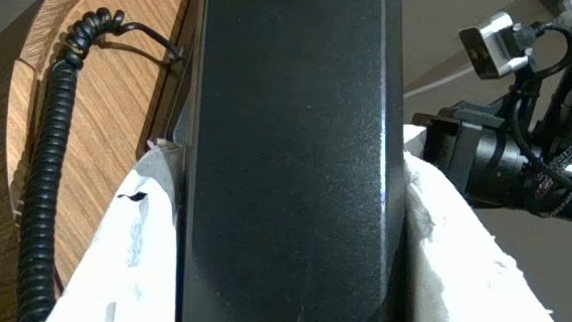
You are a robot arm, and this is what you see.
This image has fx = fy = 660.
The distance from the camera to pixel <54, 106> is 35 cm.
From pixel <54, 106> to pixel <33, 35> it is 4 cm.
The nearer to the camera, of pixel <74, 140> and pixel <448, 28>, is pixel <74, 140>.
The camera sees pixel <455, 82> at a depth of 98 cm.
Out of pixel <102, 58> and pixel <20, 54>, closest to the camera is pixel <20, 54>.
